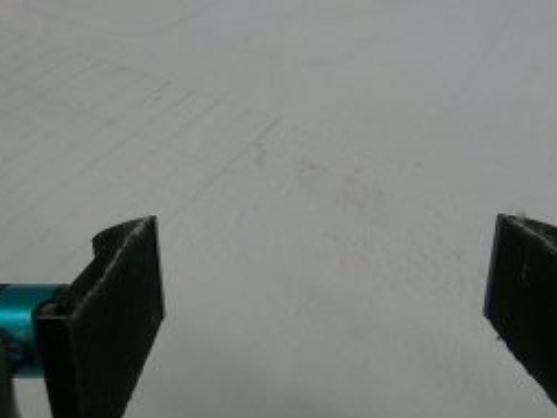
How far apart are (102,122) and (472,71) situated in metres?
0.217

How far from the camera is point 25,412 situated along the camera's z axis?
140 millimetres

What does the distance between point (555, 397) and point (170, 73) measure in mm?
271

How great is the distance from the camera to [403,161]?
23.0 centimetres

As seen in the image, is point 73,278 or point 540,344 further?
point 73,278

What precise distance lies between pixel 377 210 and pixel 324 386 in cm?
8.4

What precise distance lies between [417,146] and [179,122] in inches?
4.90

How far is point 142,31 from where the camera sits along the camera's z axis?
1.126 ft

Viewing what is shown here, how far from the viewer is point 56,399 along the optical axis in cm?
6.5

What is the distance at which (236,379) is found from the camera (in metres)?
0.152

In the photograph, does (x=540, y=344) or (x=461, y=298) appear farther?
(x=461, y=298)

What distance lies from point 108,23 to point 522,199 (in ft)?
1.004

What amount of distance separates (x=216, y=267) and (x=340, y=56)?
184 millimetres

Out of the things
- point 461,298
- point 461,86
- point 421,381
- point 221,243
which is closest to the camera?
point 421,381

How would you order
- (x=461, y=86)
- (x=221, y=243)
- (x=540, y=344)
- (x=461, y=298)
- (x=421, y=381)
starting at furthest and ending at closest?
(x=461, y=86) > (x=221, y=243) > (x=461, y=298) > (x=421, y=381) > (x=540, y=344)

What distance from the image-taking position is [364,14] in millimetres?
356

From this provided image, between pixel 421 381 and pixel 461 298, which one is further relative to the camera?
pixel 461 298

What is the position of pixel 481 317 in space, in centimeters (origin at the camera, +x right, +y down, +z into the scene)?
(7.1, 3.8, 16.7)

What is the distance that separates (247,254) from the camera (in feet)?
0.623

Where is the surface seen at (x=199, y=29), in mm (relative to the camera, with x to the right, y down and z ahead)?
(-56, -127, 342)

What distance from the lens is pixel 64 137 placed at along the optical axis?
252 millimetres

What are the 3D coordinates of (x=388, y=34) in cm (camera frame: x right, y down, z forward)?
(7.5, -11.9, 33.0)

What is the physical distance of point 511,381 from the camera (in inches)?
5.87
